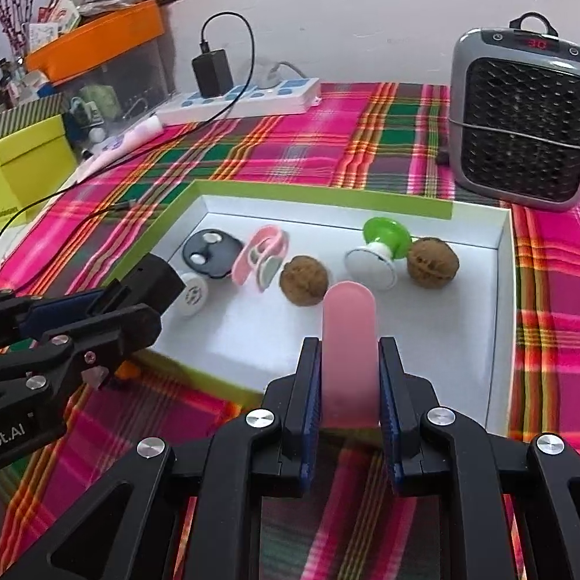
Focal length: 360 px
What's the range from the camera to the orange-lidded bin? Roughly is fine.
40 cm
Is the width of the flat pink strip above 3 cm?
no
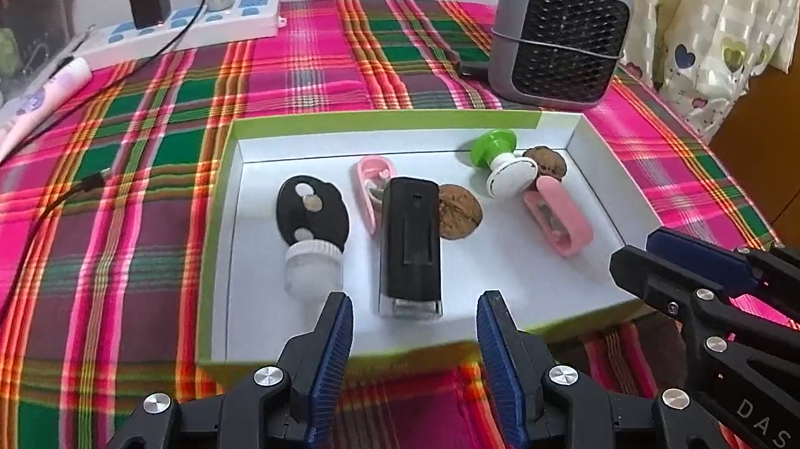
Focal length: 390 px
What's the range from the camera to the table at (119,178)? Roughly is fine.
21 cm
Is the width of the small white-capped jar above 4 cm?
no
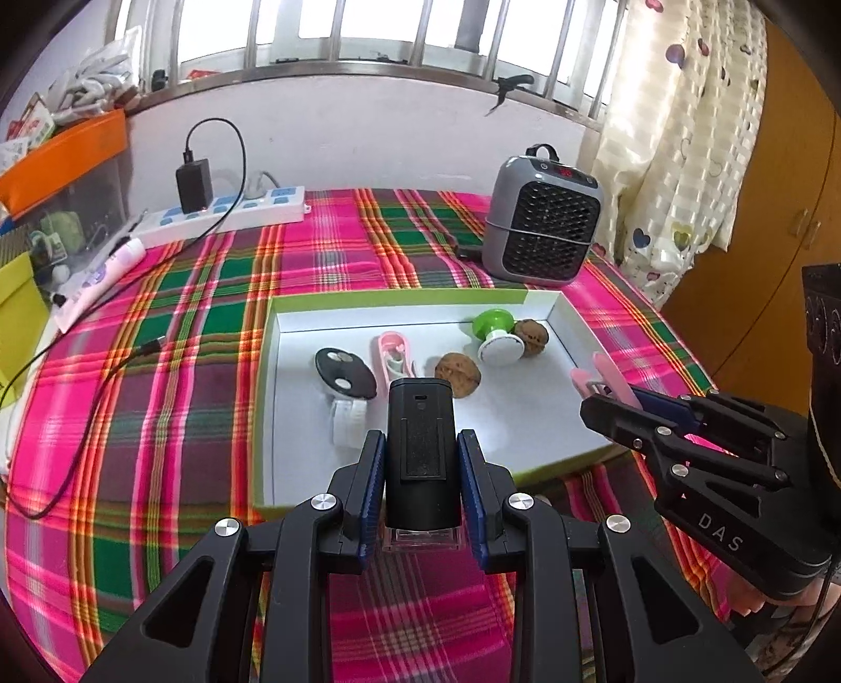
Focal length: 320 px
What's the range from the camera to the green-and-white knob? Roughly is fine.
22 cm
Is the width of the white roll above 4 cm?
no
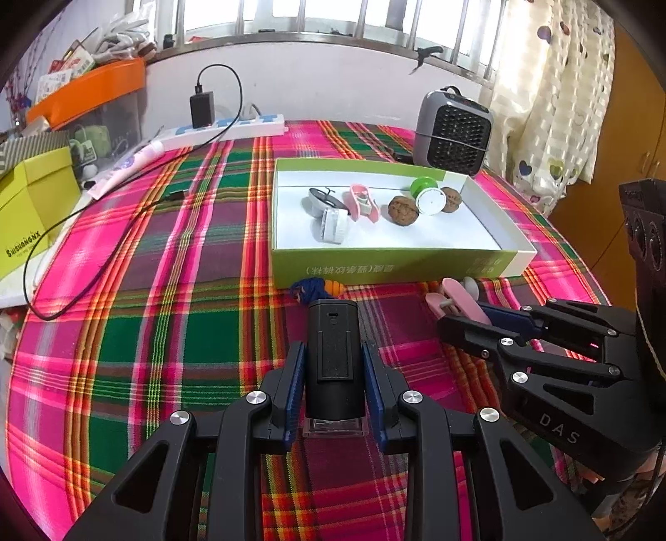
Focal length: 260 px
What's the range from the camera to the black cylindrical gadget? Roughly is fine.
11 cm
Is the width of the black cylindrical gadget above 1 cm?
yes
